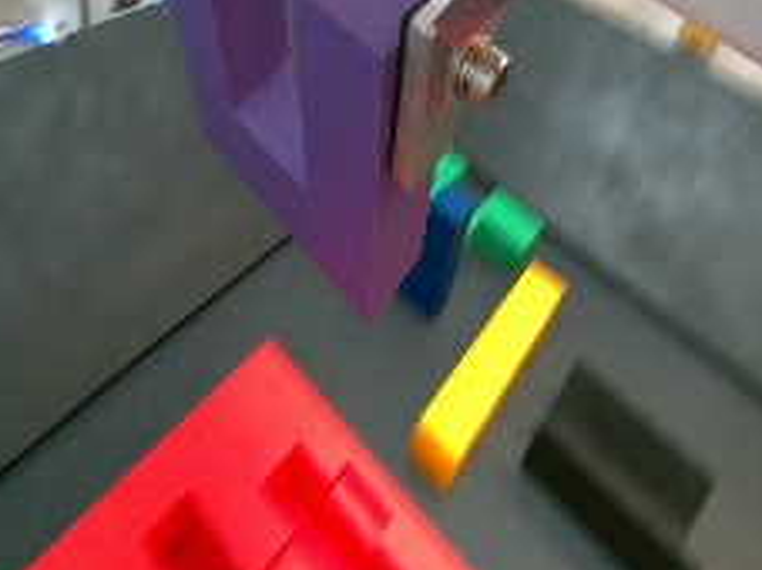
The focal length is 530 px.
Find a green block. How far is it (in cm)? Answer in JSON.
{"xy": [505, 229], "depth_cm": 56.1}
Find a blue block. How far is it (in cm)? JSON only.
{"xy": [427, 286], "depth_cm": 49.7}
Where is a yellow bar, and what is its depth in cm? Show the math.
Location: (468, 404)
Opposite edges: (422, 470), (553, 275)
Apparent size = sqrt((553 - 422)**2 + (470 - 275)**2) = 235 px
True size ~ 20.3 cm
Distance from the camera = focal length * true size / apparent size = 530 * 20.3 / 235 = 45.8 cm
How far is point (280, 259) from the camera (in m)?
0.537
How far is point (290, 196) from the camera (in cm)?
18.8
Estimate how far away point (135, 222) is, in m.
0.446
